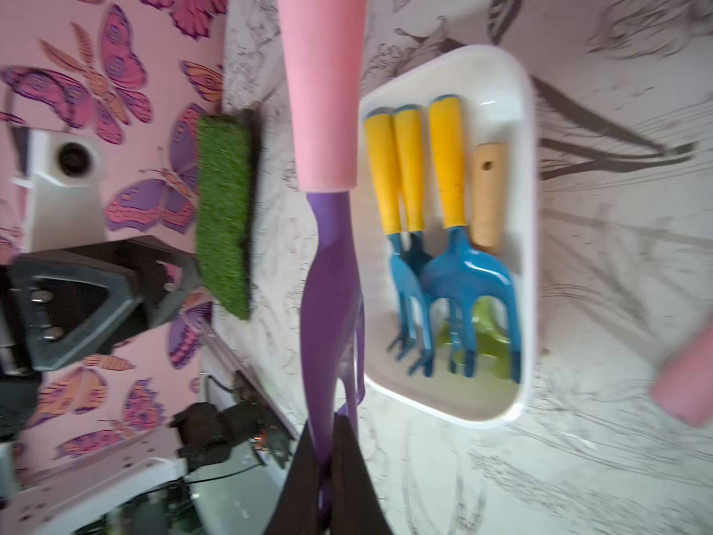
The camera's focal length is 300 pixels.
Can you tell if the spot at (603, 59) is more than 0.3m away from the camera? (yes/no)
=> No.
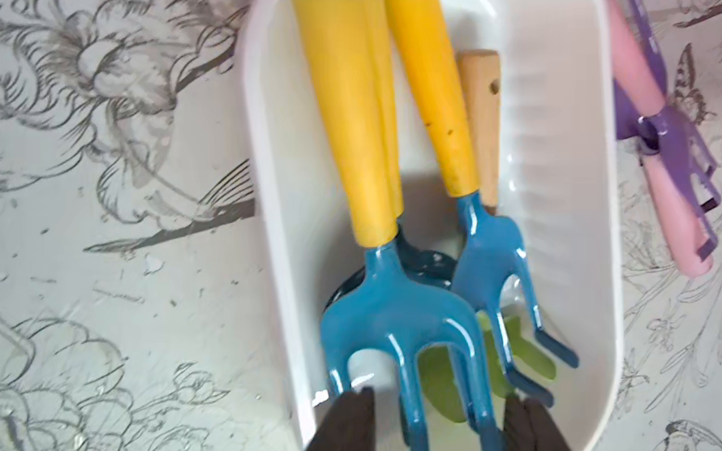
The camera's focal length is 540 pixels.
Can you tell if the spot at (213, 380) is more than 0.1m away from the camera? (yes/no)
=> Yes.
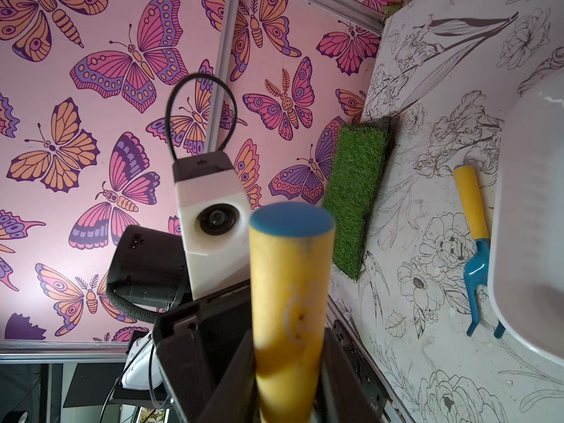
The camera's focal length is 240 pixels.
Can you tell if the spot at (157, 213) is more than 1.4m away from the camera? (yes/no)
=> No.
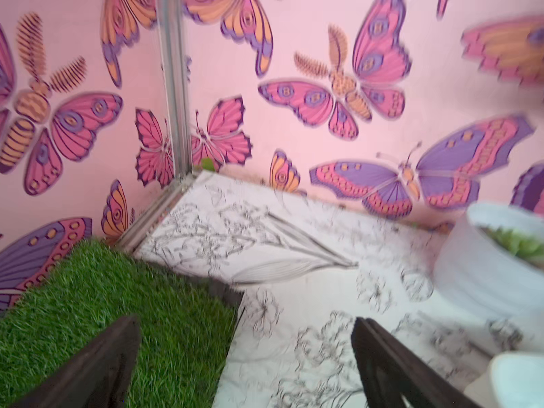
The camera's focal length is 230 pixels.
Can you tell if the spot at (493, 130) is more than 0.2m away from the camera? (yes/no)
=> Yes.
